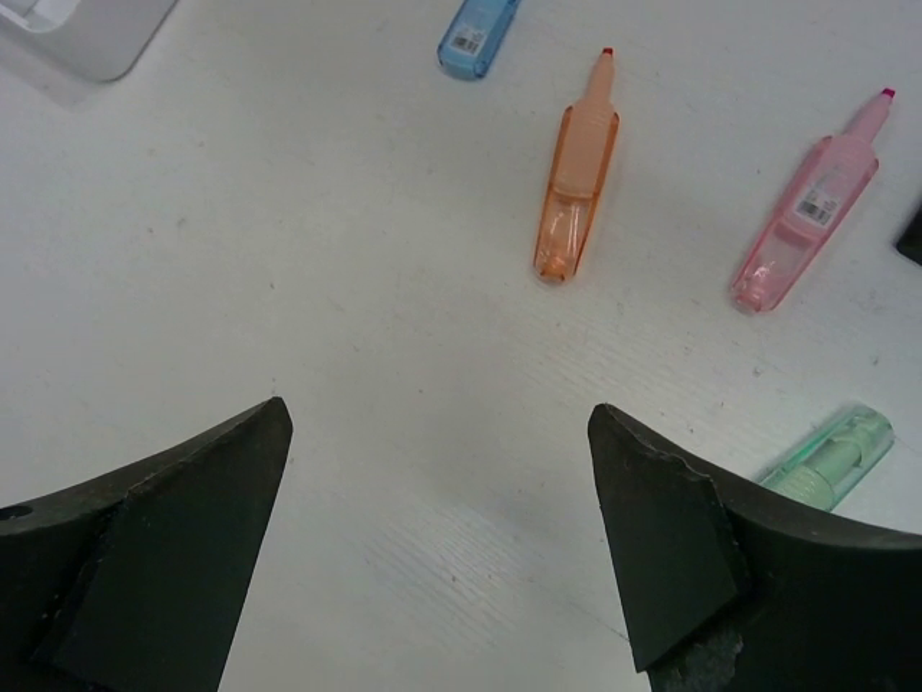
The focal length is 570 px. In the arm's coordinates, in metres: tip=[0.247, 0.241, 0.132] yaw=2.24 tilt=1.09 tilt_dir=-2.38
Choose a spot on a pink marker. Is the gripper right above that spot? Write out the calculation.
Pink marker: at (837, 172)
Where the gripper would land: (492, 437)
Gap right in the picture ≈ 0.152 m
Gap up in the picture ≈ 0.110 m
Picture right, in the arm's axes = (cos(yaw), sin(yaw)) = (cos(2.24), sin(2.24)) = (-0.620, 0.784)
Picture up, in the arm's axes = (-sin(yaw), cos(yaw)) = (-0.784, -0.620)
Move = gap right × picture right + gap up × picture up = 0.152 × (-0.620, 0.784) + 0.110 × (-0.784, -0.620) = (-0.180, 0.051) m
Goal = tip + move = (0.247, 0.241) + (-0.180, 0.051) = (0.067, 0.292) m
Length of the move = √((-0.180)² + 0.051²) = 0.187 m
Lined up (within 0.02 m)? 0.187 ≥ 0.02, so no
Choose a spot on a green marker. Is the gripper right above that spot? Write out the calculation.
Green marker: at (821, 472)
Where the gripper would land: (492, 437)
Gap right in the picture ≈ 0.135 m
Gap up in the picture ≈ -0.015 m
Picture right, in the arm's axes = (cos(yaw), sin(yaw)) = (cos(2.24), sin(2.24)) = (-0.620, 0.784)
Picture up, in the arm's axes = (-sin(yaw), cos(yaw)) = (-0.784, -0.620)
Move = gap right × picture right + gap up × picture up = 0.135 × (-0.620, 0.784) + (-0.015) × (-0.784, -0.620) = (-0.072, 0.115) m
Goal = tip + move = (0.247, 0.241) + (-0.072, 0.115) = (0.175, 0.356) m
Length of the move = √((-0.072)² + 0.115²) = 0.136 m
Lined up (within 0.02 m)? 0.136 ≥ 0.02, so no
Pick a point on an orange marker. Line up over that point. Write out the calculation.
Orange marker: at (587, 136)
Where the gripper would land: (492, 437)
Gap right in the picture ≈ 0.048 m
Gap up in the picture ≈ 0.137 m
Picture right, in the arm's axes = (cos(yaw), sin(yaw)) = (cos(2.24), sin(2.24)) = (-0.620, 0.784)
Picture up, in the arm's axes = (-sin(yaw), cos(yaw)) = (-0.784, -0.620)
Move = gap right × picture right + gap up × picture up = 0.048 × (-0.620, 0.784) + 0.137 × (-0.784, -0.620) = (-0.137, -0.047) m
Goal = tip + move = (0.247, 0.241) + (-0.137, -0.047) = (0.110, 0.194) m
Length of the move = √((-0.137)² + (-0.047)²) = 0.145 m
Lined up before moving (within 0.02 m)? 0.145 ≥ 0.02, so no
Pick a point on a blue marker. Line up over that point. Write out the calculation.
Blue marker: at (468, 46)
Where the gripper would land: (492, 437)
Gap right in the picture ≈ -0.006 m
Gap up in the picture ≈ 0.189 m
Picture right, in the arm's axes = (cos(yaw), sin(yaw)) = (cos(2.24), sin(2.24)) = (-0.620, 0.784)
Picture up, in the arm's axes = (-sin(yaw), cos(yaw)) = (-0.784, -0.620)
Move = gap right × picture right + gap up × picture up = -0.006 × (-0.620, 0.784) + 0.189 × (-0.784, -0.620) = (-0.144, -0.122) m
Goal = tip + move = (0.247, 0.241) + (-0.144, -0.122) = (0.103, 0.119) m
Length of the move = √((-0.144)² + (-0.122)²) = 0.189 m
Lined up before moving (within 0.02 m)? 0.189 ≥ 0.02, so no
